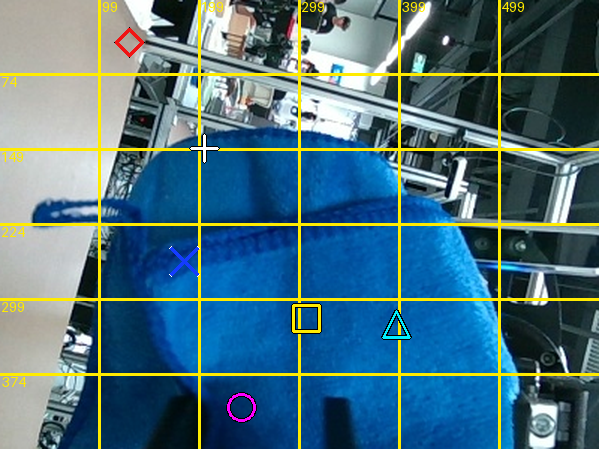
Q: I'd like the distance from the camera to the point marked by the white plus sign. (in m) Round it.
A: Judging by eye, the point marked by the white plus sign is 0.18 m from the camera.
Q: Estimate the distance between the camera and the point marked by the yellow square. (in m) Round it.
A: The z-distance from the camera to the point marked by the yellow square is 0.16 m.
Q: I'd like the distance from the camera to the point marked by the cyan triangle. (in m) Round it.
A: The point marked by the cyan triangle sits 0.17 m from the camera.
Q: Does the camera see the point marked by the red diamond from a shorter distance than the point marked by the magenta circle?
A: no
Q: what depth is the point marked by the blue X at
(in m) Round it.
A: The distance between the lens and the point marked by the blue X is 0.16 m.
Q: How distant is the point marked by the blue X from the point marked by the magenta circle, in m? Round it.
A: Measured point to point, the point marked by the magenta circle and the point marked by the blue X are 0.04 m apart.
